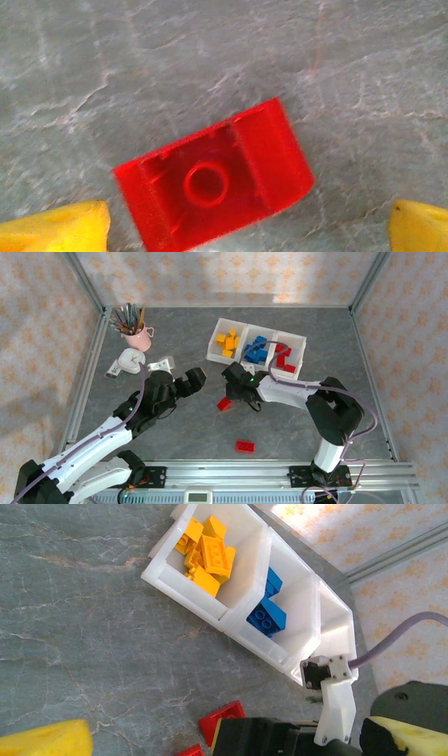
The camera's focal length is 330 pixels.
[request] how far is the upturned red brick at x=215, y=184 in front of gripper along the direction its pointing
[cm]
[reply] 1.0
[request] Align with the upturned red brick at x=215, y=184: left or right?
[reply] left
